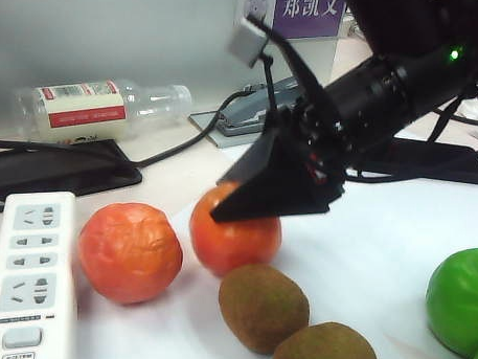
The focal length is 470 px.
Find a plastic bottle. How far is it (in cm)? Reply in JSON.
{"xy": [77, 113], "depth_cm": 50.5}
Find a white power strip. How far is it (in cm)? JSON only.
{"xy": [24, 354], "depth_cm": 28.3}
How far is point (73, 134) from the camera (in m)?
0.52
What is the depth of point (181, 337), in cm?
34.8
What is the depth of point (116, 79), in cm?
58.0
